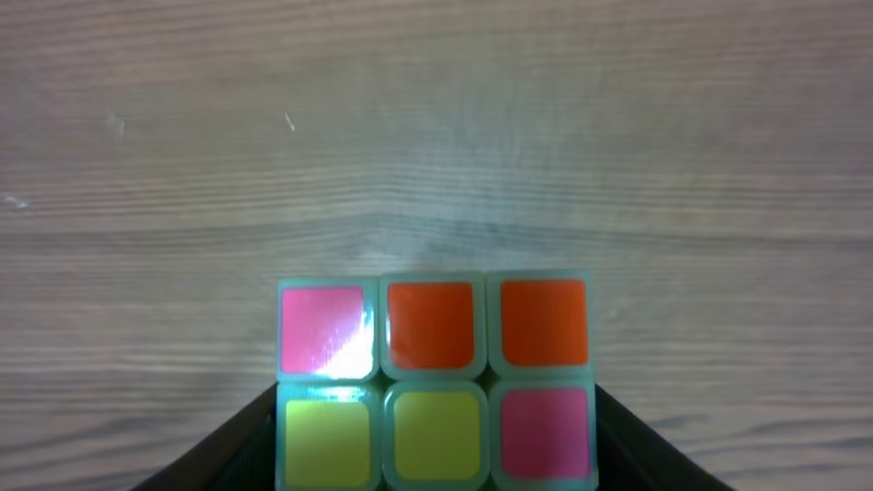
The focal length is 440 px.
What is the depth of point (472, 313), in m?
0.076
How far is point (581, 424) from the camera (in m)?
0.073
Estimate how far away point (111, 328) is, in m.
0.221
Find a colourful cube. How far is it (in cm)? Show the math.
Location: (434, 443)
Endpoints: (385, 435), (486, 435)
Apparent span = 486 − 385 = 101 px
Real span ≈ 1.7 cm
Depth = focal length × real span ÷ apparent span = 440 × 1.7 ÷ 101 = 7.4 cm
